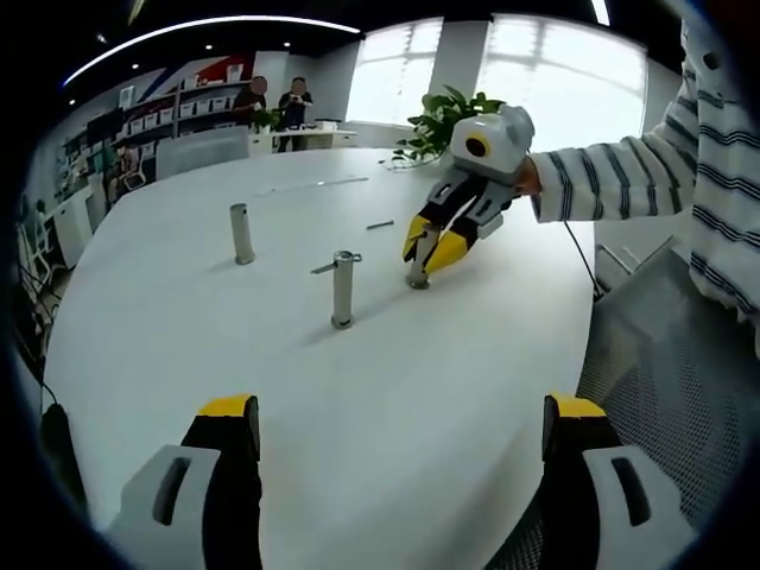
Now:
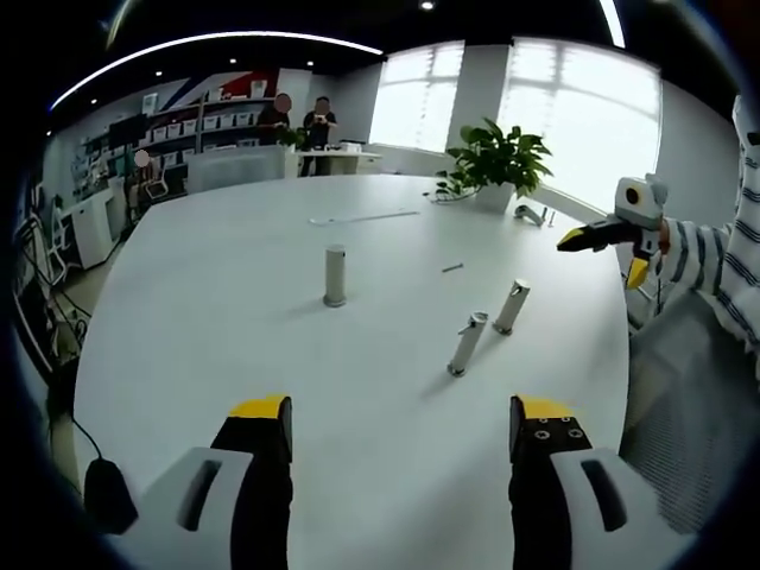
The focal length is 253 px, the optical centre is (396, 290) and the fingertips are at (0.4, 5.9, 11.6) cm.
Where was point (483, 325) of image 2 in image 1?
[351, 265]
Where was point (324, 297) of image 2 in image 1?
[236, 256]
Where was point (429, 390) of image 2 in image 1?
[306, 340]
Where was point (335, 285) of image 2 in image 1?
[241, 243]
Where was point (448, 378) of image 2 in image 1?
[330, 329]
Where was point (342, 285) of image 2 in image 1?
[248, 243]
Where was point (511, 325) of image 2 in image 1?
[425, 279]
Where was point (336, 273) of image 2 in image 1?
[241, 231]
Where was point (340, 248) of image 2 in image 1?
[241, 206]
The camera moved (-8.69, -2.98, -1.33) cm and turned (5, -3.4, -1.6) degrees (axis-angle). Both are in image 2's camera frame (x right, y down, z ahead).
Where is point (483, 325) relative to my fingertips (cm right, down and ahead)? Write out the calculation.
Same point in image 1: (351, 265)
Lens distortion: small
With the camera's turn undone = (351, 265) rotated by (-5, 3.4, 1.6) degrees = (367, 286)
Shift in x = 367 - 483 = -116 px
Pixels from centre = 367 - 396 = -29 px
Depth = (focal length * move right - pixels from centre * move ahead) / shift = (253 * (-8.69) - (-29) * (-1.33)) / (-116) = (-2198.57 - 38.57) / (-116) = -2237.14 / (-116) = 19.3 cm
Right of the camera: about 7.0 cm
Down from the camera: about 2.8 cm
Offset = (right, down, depth) - fingertips = (7.0, 2.8, 19.3) - (0.4, 5.9, 11.6) = (6.6, -3.1, 7.7) cm
Would closing now pinch that exact spot? no
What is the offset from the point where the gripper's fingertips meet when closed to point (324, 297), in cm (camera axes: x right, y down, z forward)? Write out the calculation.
Same point in image 1: (236, 256)
Lens distortion: too large to triangulate
Depth: about 27.1 cm
Right of the camera: about -7.9 cm
Down from the camera: about 0.8 cm
Offset = (right, down, depth) - fingertips = (-7.9, 0.8, 27.1) - (0.4, 5.9, 11.6) = (-8.3, -5.1, 15.5) cm
Would closing now pinch that exact spot? no
